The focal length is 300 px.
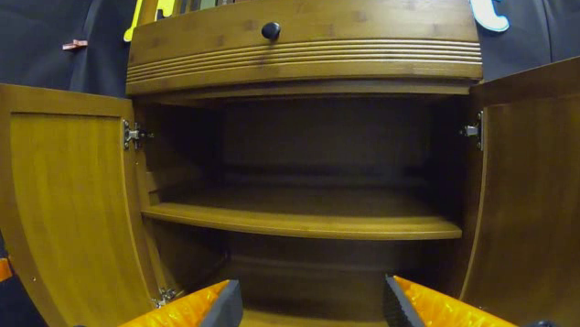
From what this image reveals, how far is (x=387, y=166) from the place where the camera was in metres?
0.23

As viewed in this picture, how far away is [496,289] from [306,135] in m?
0.19

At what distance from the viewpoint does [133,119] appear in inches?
5.42

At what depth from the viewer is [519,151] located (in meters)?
0.07

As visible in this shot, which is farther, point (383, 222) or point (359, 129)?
point (359, 129)

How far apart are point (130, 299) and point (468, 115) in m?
0.20

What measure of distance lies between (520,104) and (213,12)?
0.434 feet

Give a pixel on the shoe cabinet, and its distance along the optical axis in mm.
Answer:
[307, 89], 116 mm

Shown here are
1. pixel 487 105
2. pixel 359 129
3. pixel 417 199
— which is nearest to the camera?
pixel 487 105

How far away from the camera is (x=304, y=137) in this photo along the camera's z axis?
0.24 meters

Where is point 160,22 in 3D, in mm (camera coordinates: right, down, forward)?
(-67, -79, 122)

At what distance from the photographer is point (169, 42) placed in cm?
12.1

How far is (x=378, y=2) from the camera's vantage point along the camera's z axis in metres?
0.10

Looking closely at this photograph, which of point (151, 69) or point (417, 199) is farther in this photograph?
point (417, 199)

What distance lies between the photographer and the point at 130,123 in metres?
0.14

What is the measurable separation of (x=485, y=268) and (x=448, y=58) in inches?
3.81

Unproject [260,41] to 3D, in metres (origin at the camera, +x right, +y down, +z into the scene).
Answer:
(-0.013, -0.058, 0.113)

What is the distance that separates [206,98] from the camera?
0.14 m

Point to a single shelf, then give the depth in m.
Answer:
(307, 217), 0.147 m
